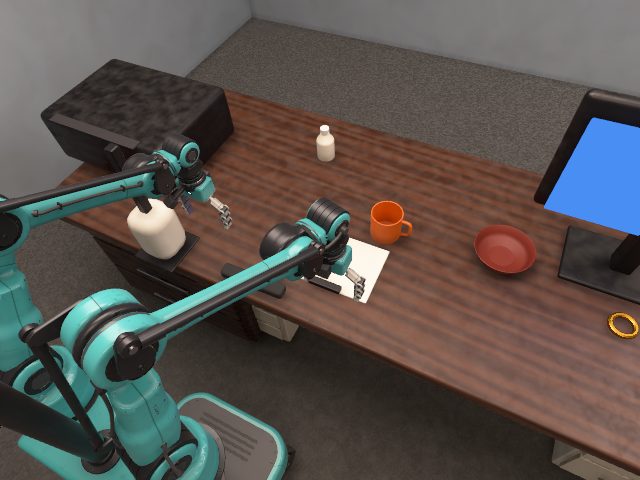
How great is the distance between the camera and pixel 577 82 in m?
3.09

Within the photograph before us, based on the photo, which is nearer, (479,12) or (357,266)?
(357,266)

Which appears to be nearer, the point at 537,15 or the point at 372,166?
the point at 372,166

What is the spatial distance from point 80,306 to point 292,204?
42.89 inches

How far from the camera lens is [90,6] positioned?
99.97 inches

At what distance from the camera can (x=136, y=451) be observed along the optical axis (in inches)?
27.22

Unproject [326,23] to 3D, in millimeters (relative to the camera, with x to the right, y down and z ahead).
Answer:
(54, -1804, 3643)

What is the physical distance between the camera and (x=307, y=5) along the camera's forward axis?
3.60m

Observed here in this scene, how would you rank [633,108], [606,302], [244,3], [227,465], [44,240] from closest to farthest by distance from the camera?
1. [633,108]
2. [606,302]
3. [227,465]
4. [44,240]
5. [244,3]

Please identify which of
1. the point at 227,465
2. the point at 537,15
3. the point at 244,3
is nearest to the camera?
the point at 227,465

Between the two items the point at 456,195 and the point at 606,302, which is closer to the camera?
the point at 606,302

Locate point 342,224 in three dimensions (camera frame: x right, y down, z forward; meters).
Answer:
(0.041, -0.028, 0.802)

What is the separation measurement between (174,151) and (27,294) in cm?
41.0

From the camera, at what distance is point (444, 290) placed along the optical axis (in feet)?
4.40

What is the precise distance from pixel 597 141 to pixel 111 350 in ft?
3.67

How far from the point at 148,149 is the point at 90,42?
5.383 feet

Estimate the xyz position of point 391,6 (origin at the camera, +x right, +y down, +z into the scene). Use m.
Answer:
(0.538, -1.757, 3.290)

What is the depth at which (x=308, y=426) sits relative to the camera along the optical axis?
1.83 meters

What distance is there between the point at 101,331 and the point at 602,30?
3.40 metres

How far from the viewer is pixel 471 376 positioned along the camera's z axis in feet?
3.87

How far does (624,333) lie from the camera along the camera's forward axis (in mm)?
1213

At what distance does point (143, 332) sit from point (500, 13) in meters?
3.32

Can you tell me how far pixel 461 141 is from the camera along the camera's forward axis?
2813 millimetres
